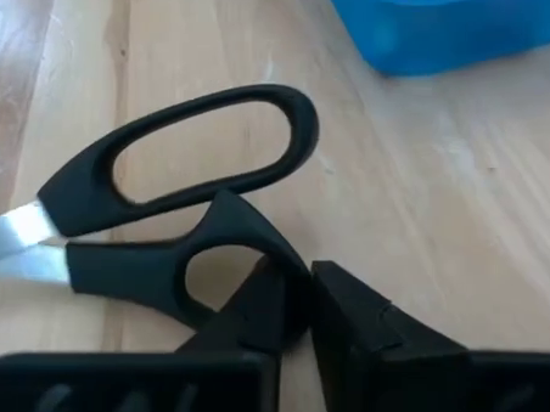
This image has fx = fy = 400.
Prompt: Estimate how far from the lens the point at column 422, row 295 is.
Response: 9.9 centimeters

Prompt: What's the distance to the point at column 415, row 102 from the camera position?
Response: 12.8 centimeters

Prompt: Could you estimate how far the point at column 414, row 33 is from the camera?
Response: 11.8 centimeters

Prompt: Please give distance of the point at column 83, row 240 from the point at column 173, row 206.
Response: 3.7 centimeters

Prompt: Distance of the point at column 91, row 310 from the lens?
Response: 10.6 centimeters

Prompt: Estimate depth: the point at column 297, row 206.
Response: 11.5 centimeters

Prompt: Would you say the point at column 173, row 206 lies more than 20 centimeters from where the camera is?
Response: no

